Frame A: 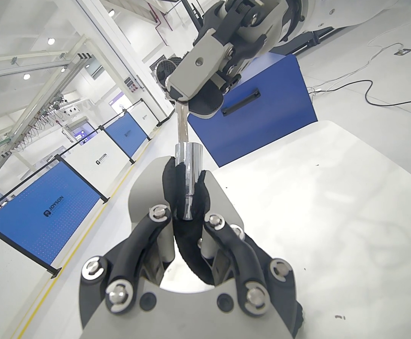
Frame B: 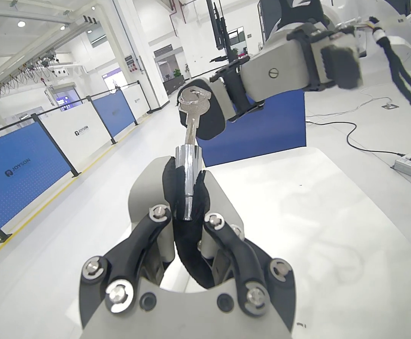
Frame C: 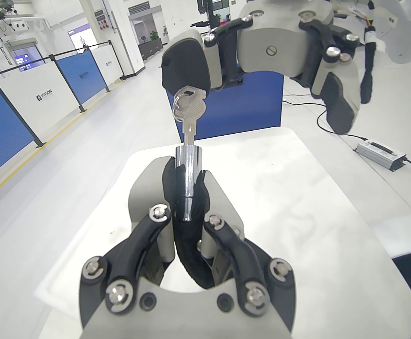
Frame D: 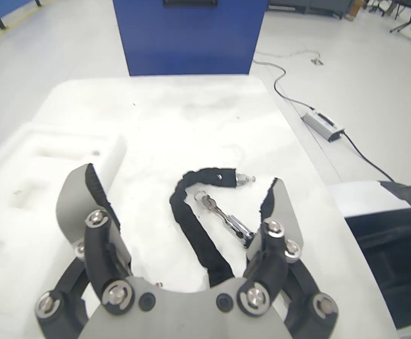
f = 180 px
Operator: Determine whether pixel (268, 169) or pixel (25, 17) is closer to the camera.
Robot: Pixel (268, 169)
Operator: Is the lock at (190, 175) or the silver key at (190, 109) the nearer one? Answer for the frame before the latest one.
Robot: The lock
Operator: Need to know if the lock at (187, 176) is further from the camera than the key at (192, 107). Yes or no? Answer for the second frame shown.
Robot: No
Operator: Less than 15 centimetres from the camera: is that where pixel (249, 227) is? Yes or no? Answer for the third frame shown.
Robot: No
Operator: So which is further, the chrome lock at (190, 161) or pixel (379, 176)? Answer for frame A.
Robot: Pixel (379, 176)
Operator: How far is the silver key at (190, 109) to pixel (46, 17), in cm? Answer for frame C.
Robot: Approx. 748.2 centimetres
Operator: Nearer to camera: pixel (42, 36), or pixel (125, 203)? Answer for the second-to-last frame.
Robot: Pixel (125, 203)
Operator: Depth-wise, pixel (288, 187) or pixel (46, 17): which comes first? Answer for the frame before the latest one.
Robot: Pixel (288, 187)
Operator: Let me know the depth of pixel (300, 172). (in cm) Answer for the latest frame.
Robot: Approx. 34.4 centimetres
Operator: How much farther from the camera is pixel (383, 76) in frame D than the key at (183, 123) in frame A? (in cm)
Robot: 203.0 centimetres
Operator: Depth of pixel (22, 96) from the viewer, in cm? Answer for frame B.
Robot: Approx. 412.8 centimetres
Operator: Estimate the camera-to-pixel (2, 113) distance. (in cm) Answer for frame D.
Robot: Approx. 124.4 centimetres
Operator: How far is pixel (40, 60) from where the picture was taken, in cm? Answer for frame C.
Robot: Approx. 295.6 centimetres
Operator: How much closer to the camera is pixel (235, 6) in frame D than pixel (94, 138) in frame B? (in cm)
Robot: 324.7 centimetres
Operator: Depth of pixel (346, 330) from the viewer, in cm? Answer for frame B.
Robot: Approx. 22.6 centimetres
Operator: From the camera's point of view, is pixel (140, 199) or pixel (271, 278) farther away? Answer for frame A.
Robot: Pixel (140, 199)
